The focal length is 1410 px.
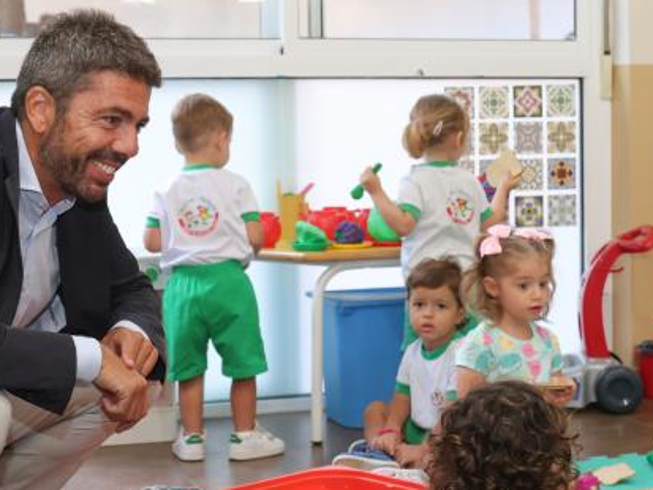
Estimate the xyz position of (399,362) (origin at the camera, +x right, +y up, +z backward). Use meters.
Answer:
(0.23, -0.38, -4.59)

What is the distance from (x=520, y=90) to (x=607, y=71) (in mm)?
325

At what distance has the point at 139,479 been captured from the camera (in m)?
3.93

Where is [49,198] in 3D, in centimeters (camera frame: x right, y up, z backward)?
(-50, 8, -252)

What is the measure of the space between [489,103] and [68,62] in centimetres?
296

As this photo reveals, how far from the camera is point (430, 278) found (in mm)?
3930

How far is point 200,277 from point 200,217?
0.18 metres

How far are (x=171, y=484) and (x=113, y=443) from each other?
55 cm

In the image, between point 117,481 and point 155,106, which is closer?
point 117,481

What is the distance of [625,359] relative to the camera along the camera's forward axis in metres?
5.21

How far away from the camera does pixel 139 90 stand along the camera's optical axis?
8.03 feet

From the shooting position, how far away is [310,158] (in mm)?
5019

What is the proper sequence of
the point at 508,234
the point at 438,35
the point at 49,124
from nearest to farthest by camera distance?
1. the point at 49,124
2. the point at 508,234
3. the point at 438,35

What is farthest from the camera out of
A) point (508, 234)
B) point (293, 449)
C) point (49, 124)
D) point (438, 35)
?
point (438, 35)

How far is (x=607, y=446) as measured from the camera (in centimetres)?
425

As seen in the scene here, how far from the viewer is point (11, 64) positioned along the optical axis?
179 inches

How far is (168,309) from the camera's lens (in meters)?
4.32

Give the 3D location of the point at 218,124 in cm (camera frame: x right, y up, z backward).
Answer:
(-33, 37, -434)

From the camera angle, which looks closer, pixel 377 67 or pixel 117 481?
pixel 117 481

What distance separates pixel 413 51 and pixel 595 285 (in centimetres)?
105

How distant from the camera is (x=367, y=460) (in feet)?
13.0

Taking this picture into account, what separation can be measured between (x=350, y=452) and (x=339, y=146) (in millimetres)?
1334

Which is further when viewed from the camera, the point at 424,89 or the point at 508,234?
the point at 424,89
